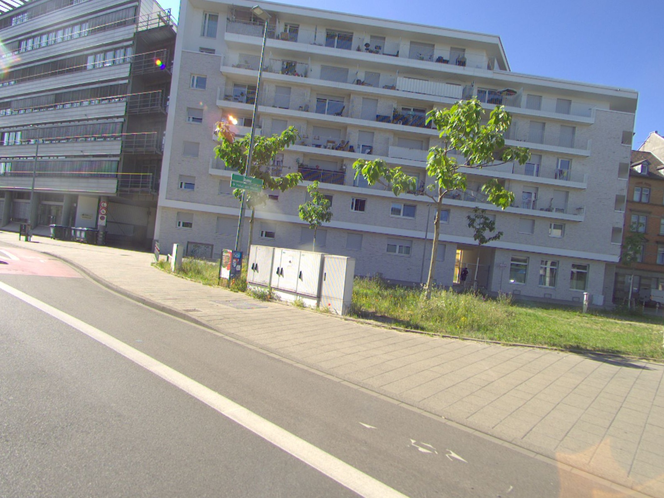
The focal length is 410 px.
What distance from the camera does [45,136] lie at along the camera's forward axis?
43.3m

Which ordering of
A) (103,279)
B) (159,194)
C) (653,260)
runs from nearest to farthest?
(103,279)
(159,194)
(653,260)

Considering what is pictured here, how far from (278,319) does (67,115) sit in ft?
141

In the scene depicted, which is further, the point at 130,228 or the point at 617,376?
the point at 130,228

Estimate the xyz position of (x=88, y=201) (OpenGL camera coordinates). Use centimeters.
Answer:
(-2408, 447, -4235)

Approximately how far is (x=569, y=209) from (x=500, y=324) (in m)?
29.4

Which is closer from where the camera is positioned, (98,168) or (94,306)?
(94,306)

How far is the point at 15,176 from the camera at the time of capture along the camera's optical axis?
45145 millimetres

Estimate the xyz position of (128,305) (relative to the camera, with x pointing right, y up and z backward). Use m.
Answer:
(-4.52, -1.23, -9.42)

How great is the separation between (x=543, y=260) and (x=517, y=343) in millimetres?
30881

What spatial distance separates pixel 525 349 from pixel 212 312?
6548 millimetres

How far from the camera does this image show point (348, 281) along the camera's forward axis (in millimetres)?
9842

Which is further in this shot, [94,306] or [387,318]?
[387,318]

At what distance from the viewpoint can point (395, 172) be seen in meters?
11.5

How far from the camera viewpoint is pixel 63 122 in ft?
136

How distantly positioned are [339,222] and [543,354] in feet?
91.1

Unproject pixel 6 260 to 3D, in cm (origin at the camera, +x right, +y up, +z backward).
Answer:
(-1261, -47, -1674)

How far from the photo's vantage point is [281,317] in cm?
902

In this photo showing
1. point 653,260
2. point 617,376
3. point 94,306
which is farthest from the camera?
point 653,260

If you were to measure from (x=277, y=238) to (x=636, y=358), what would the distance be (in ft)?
97.4

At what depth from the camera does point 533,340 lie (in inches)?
352

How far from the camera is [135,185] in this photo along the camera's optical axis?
35.3 m

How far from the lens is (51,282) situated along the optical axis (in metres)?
11.7
